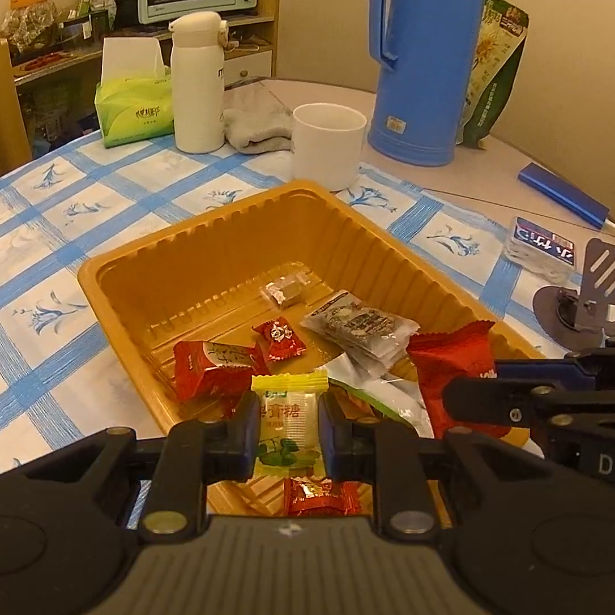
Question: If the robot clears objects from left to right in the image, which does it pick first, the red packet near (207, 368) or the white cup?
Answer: the red packet

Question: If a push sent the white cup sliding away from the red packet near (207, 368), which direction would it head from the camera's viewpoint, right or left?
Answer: right

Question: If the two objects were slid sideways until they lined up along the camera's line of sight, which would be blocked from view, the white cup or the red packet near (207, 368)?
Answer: the white cup

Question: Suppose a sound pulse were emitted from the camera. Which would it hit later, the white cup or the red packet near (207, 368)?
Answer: the white cup

